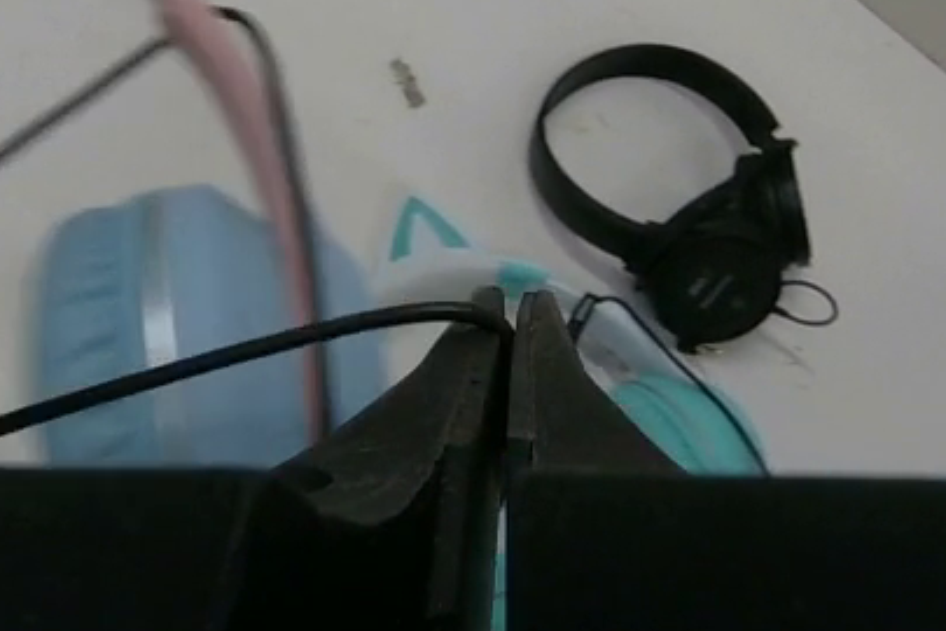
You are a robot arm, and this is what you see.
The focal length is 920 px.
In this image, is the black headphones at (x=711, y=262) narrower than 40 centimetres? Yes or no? Yes
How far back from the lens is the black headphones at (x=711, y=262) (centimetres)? 45.0
